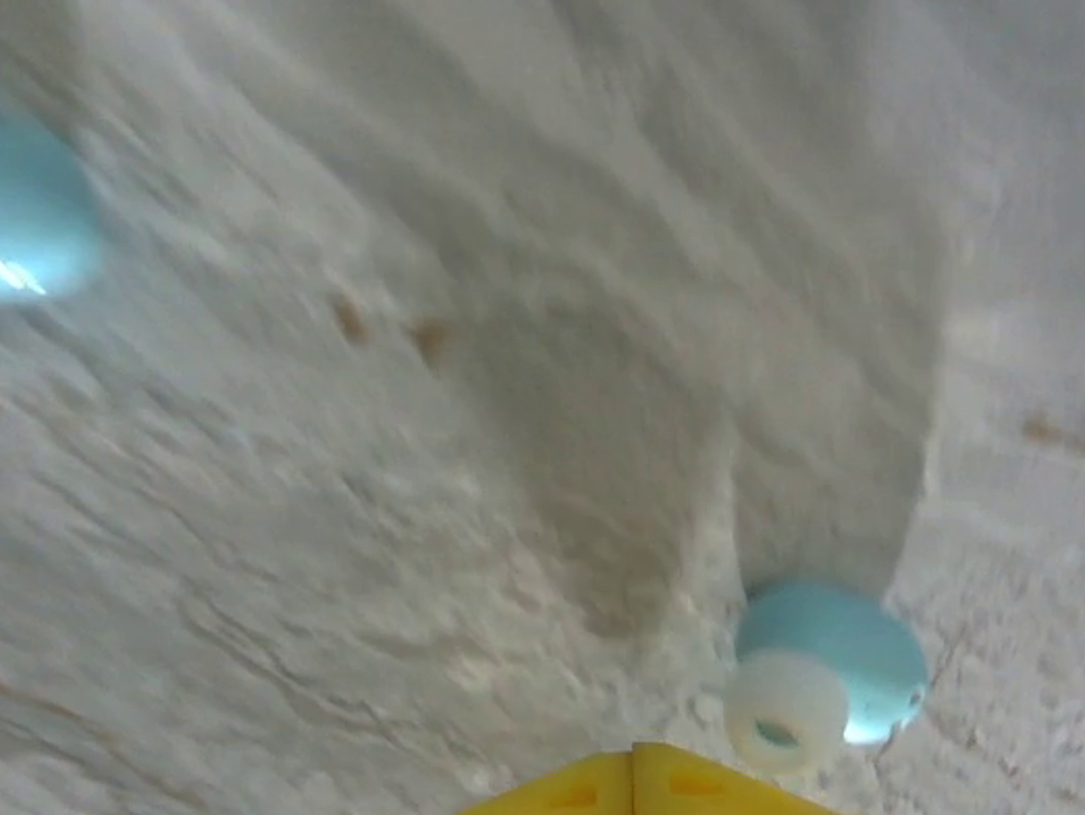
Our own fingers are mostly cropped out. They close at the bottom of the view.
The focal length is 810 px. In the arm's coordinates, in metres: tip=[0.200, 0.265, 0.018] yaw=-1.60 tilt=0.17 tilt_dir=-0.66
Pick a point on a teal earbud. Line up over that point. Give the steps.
Teal earbud: pixel (830, 672)
Where the gripper would land: (627, 757)
Offset right in the picture ~ 0.019 m
Offset up in the picture ~ 0.019 m
Picture right, in the arm's axes = (cos(yaw), sin(yaw)) = (cos(-1.60), sin(-1.60)) = (-0.029, -1.000)
Picture up, in the arm's axes = (-sin(yaw), cos(yaw)) = (1.000, -0.029)
Move = offset right * picture right + offset up * picture up = 0.019 * (-0.029, -1.000) + 0.019 * (1.000, -0.029) = (0.018, -0.020) m
New position = tip + move = (0.200, 0.265) + (0.018, -0.020) = (0.218, 0.245) m
Distance to move = sqrt(0.018**2 + (-0.020)**2) = 0.027 m
Already lined up (within 0.02 m)? 0.027 >= 0.02, so no
